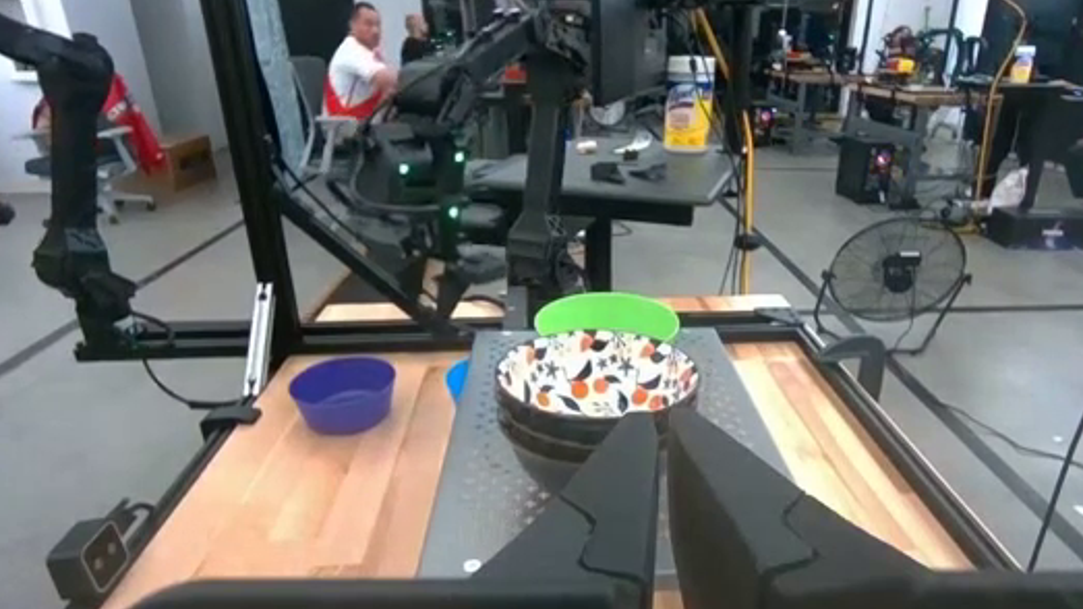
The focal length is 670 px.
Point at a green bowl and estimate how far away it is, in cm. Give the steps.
Location: (620, 311)
Opposite edges: (541, 311), (678, 318)
Apparent span = sqrt((678 - 541)^2 + (318 - 311)^2) = 137 px
Physical span ≈ 12.1 cm
Distance from the camera = focal length * physical span / apparent span = 670 * 12.1 / 137 = 59.2 cm
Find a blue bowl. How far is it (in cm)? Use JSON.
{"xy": [336, 419], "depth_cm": 73.8}
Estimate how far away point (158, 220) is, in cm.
438.5
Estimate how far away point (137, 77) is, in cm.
514.0
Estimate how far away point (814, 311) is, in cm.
305.5
